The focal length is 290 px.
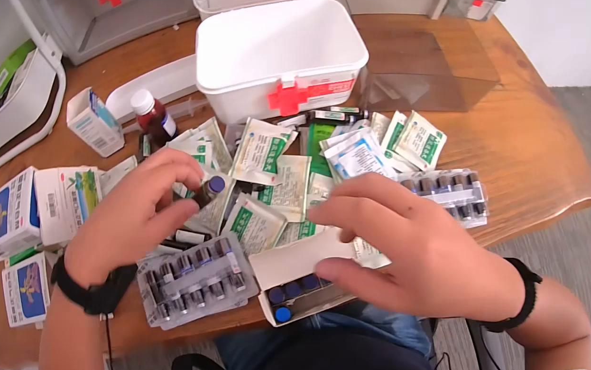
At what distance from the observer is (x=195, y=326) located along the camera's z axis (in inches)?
12.81

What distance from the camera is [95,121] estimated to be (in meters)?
0.328

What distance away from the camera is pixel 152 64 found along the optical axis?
44.6 centimetres

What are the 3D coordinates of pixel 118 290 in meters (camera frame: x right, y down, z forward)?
(-0.194, 0.106, 0.254)

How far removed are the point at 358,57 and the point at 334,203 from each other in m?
0.238

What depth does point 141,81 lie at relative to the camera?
1.361 feet

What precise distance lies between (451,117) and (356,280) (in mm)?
379

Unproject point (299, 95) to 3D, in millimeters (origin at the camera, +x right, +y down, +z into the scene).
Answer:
(3, -111, 352)

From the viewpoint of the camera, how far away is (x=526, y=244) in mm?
993

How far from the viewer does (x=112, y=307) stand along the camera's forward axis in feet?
0.819

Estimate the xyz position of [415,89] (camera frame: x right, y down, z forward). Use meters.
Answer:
(0.187, -0.157, 0.423)

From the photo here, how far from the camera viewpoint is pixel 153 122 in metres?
0.356

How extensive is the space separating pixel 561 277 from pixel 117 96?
1.713 m

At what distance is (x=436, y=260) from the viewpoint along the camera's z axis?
14.6cm

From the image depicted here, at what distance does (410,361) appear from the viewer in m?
0.347

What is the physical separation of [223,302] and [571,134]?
2.460 ft
